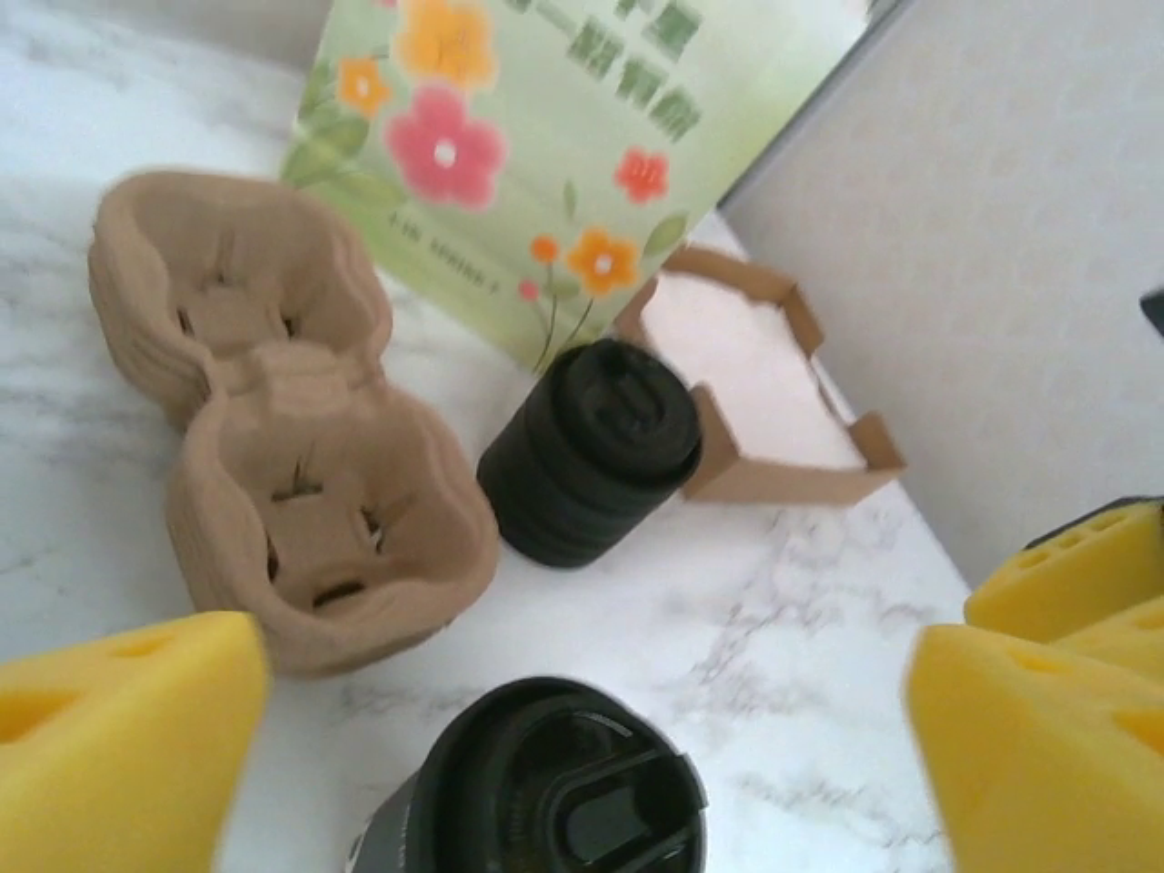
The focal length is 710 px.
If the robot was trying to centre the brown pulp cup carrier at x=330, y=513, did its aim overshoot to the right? Yes.
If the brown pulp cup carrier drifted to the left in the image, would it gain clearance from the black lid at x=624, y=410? Yes.
